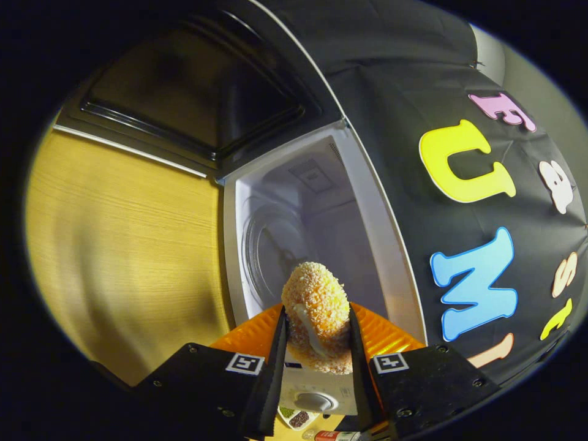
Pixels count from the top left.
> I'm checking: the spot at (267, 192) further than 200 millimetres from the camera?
yes
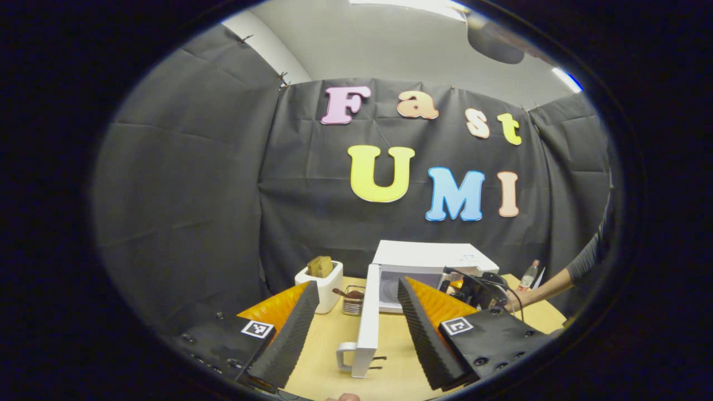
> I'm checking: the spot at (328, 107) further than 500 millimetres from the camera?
yes
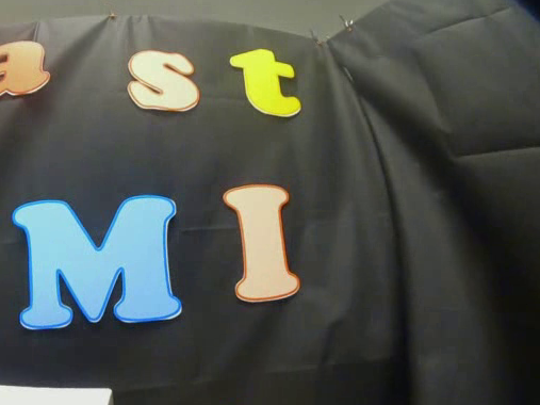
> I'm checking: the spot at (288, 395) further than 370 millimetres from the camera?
yes
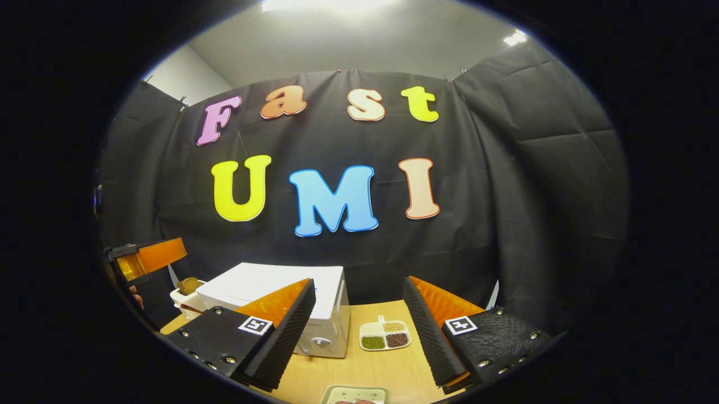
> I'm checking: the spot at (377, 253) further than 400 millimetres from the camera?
yes
